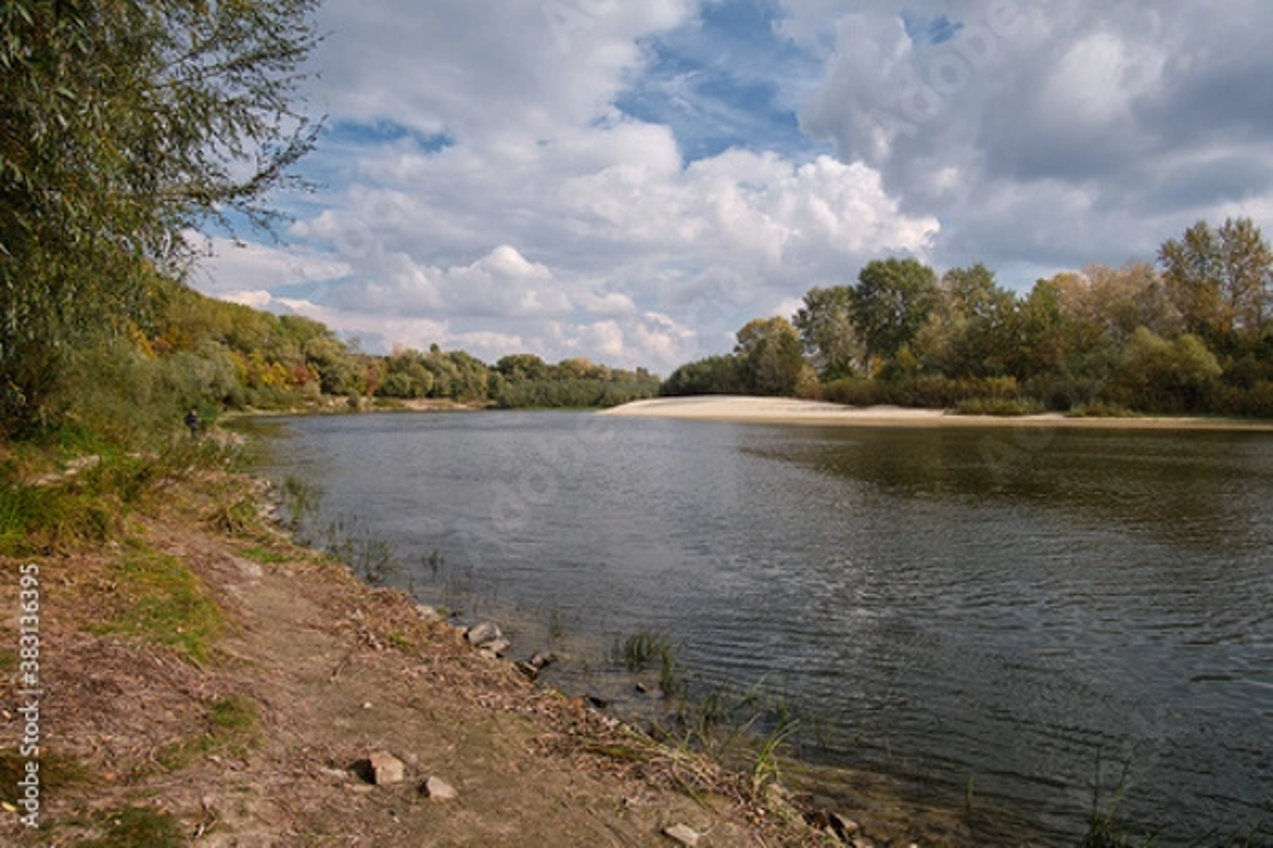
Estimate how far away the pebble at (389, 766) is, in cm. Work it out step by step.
Edges: (369, 768), (406, 768)
True size ≈ 23.3 cm
Size in the image = 406 - 369 = 37 px
Focal length ≈ 750 px
Distance from the camera = focal length × true size / size in the image = 750 × 23.3 / 37 = 472.3 cm
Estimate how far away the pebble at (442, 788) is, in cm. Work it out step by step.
Edges: (424, 780), (454, 799)
True size ≈ 22.6 cm
Size in the image = √((454 - 424)² + (799 - 780)²) = 36 px
Distance from the camera = focal length × true size / size in the image = 750 × 22.6 / 36 = 470.8 cm
